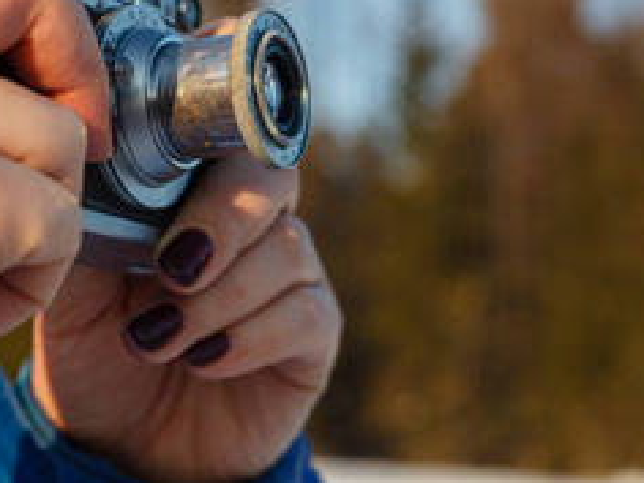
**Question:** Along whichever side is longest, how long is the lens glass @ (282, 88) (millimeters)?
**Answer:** 22 mm

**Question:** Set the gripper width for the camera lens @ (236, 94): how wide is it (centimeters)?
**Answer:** 3.4 cm

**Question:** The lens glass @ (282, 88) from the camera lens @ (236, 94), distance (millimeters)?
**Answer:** 23 mm

